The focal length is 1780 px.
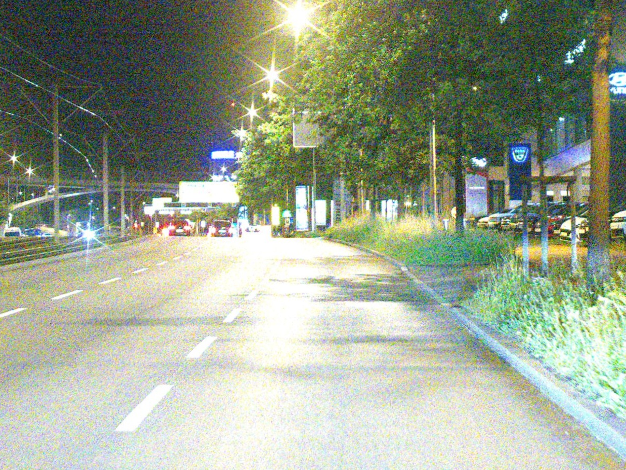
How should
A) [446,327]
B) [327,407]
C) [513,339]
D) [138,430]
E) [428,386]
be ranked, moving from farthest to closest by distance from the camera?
[446,327] → [513,339] → [428,386] → [327,407] → [138,430]

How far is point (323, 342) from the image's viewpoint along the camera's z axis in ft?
65.1

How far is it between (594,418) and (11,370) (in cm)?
575

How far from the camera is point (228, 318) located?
947 inches

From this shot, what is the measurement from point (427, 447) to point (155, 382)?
457 centimetres

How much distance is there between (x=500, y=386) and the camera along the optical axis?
15.1 meters

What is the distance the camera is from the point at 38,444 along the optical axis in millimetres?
11184

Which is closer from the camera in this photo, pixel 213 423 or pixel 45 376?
pixel 213 423

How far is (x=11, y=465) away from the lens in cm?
1036

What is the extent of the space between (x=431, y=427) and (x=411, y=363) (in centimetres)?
501

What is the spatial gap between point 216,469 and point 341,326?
1239cm

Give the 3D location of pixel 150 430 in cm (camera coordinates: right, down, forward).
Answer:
(-109, 131, 1199)

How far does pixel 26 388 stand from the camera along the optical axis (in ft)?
48.0

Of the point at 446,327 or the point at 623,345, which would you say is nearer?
the point at 623,345

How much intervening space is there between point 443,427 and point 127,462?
264 centimetres

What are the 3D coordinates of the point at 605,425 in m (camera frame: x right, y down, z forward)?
(1.99, 1.28, 12.07)

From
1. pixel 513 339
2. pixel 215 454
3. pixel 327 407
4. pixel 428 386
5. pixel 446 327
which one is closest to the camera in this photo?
pixel 215 454

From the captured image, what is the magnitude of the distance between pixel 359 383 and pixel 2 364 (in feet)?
12.5

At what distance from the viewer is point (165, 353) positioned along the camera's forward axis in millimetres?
18097

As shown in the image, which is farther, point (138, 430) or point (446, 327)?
point (446, 327)

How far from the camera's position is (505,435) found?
1181cm

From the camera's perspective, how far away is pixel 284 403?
13.6 metres

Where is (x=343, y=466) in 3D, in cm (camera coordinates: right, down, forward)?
(18, 134, 1038)
